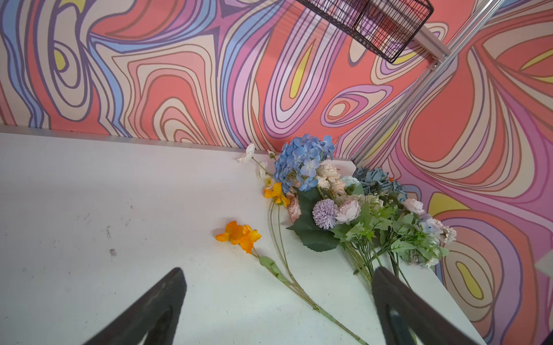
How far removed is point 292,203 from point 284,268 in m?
0.145

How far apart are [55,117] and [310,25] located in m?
0.579

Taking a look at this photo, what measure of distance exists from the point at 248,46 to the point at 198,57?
115 mm

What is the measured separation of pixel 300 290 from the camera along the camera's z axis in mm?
385

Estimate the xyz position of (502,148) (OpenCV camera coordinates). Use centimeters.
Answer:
(61.2, -5.4, 52.4)

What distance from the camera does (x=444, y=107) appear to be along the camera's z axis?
63.7 centimetres

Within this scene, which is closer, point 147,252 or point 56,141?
point 147,252

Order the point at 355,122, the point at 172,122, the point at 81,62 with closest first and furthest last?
the point at 81,62 → the point at 172,122 → the point at 355,122

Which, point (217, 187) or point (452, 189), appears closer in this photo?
point (217, 187)

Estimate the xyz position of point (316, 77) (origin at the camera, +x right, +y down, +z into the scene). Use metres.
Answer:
(0.111, -0.248, 0.556)

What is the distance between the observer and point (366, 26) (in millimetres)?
496

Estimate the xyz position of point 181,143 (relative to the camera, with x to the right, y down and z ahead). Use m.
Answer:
(-0.264, -0.067, 0.529)

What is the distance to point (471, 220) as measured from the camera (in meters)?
0.572

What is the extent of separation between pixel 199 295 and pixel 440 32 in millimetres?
882

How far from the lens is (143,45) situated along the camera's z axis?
371mm

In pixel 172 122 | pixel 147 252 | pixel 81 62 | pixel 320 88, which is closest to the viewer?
pixel 147 252

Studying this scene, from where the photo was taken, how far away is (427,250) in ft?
1.670

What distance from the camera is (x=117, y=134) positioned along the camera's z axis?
460 millimetres

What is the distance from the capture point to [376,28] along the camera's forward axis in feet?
1.628

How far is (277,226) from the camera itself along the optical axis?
0.464 meters

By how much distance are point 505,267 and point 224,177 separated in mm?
777

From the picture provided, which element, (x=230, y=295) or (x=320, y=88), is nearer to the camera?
(x=230, y=295)

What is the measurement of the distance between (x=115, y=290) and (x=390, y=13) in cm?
73.8
